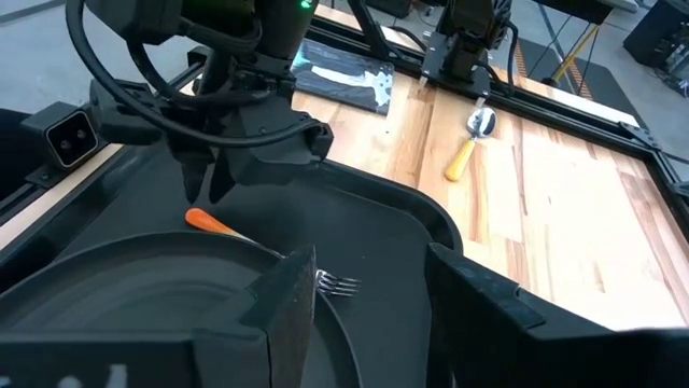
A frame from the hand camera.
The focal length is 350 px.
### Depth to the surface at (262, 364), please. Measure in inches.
The surface at (262, 364) appears at a camera distance of 2.1 inches.

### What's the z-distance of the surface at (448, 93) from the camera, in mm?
The camera sees the surface at (448, 93) at a depth of 611 millimetres.

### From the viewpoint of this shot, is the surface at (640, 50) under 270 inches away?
Yes

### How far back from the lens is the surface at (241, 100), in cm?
The surface at (241, 100) sits 23.5 centimetres from the camera.

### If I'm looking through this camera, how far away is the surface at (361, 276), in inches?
The surface at (361, 276) has a depth from the camera of 12.8 inches.

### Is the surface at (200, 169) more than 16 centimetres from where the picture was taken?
Yes

